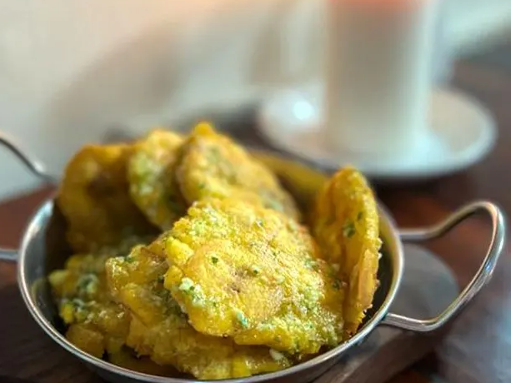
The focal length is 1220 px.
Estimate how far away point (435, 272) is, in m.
0.582
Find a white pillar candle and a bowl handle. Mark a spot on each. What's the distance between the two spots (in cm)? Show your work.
White pillar candle: pixel (379, 34), depth ≈ 67.4 cm
Bowl handle: pixel (478, 275), depth ≈ 50.5 cm
Difference across the image ≈ 11.4 cm
Depth difference = 67.4 − 50.5 = 16.9 cm
Straight-line distance = √(difference across the image² + depth difference²) = √(11.4² + 16.9²) = 20.4 cm
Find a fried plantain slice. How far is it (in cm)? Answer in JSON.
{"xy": [175, 327], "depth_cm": 48.0}
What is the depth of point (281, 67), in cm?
84.0
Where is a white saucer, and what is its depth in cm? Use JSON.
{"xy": [430, 160], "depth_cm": 69.6}
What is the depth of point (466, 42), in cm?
97.1
